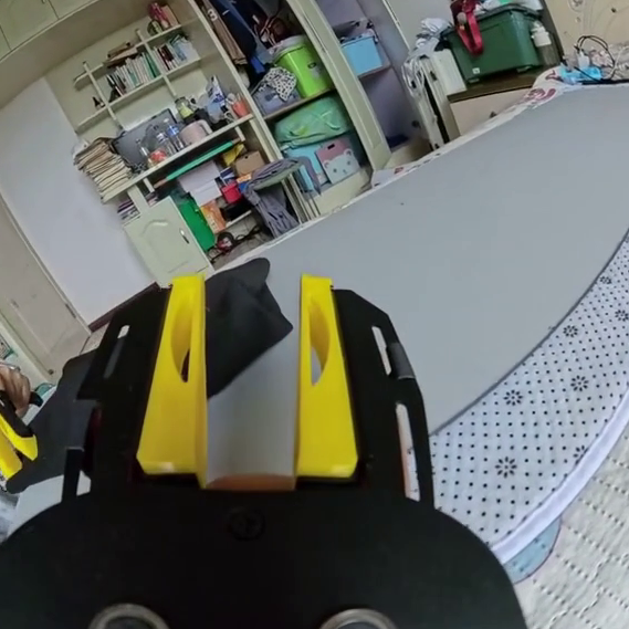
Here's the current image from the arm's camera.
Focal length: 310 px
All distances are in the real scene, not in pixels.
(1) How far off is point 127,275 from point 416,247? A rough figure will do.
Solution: Somewhere around 298 cm.
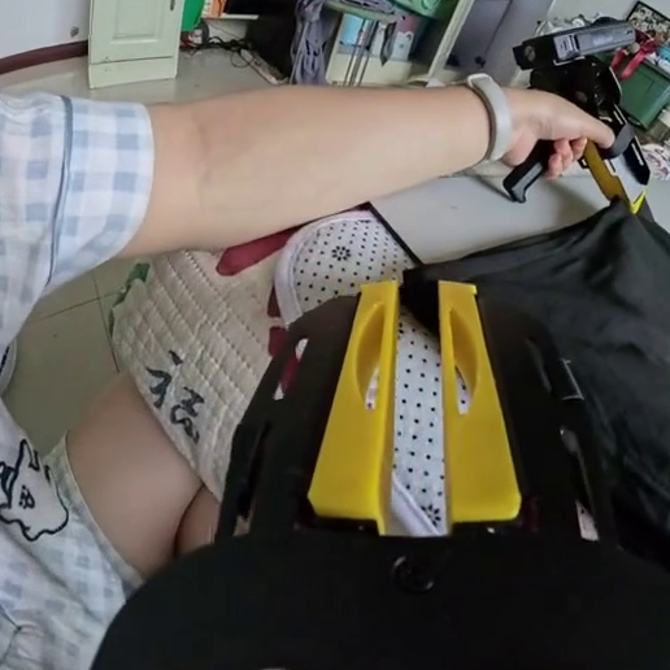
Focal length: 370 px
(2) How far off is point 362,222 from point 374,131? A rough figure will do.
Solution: Somewhere around 6 cm.
